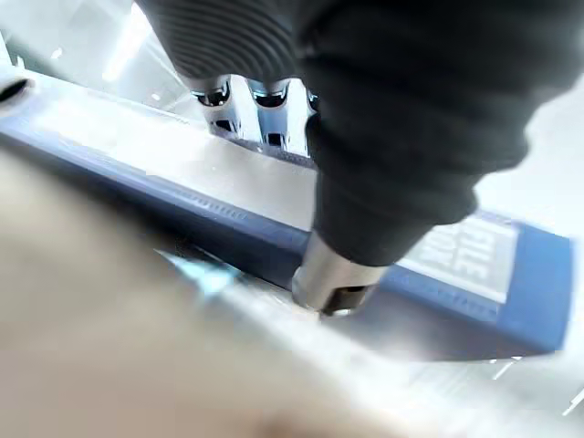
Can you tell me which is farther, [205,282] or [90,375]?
[205,282]

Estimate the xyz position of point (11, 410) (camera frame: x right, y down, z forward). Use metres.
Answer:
(-0.084, 0.052, 0.082)

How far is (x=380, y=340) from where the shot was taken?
16.0cm

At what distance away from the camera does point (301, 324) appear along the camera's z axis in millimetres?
162

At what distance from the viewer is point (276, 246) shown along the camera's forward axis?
4.57 inches

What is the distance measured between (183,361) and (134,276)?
0.142 ft

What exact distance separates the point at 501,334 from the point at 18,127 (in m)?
0.236

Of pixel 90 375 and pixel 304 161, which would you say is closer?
pixel 90 375

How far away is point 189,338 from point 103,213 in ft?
0.247

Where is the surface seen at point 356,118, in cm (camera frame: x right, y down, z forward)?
(1.2, -2.4, 5.8)

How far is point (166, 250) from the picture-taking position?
142mm

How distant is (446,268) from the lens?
0.373ft

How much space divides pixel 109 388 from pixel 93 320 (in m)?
0.026

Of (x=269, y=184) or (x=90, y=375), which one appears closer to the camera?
(x=90, y=375)

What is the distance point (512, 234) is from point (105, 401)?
16.0 cm

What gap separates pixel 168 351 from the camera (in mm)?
115

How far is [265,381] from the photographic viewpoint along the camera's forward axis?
13.3cm

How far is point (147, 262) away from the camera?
0.134 metres

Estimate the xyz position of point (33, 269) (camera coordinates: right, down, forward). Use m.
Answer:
(-0.101, 0.013, 0.110)

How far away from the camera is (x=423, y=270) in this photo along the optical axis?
0.368 feet

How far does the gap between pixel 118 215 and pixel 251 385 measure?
0.104 meters
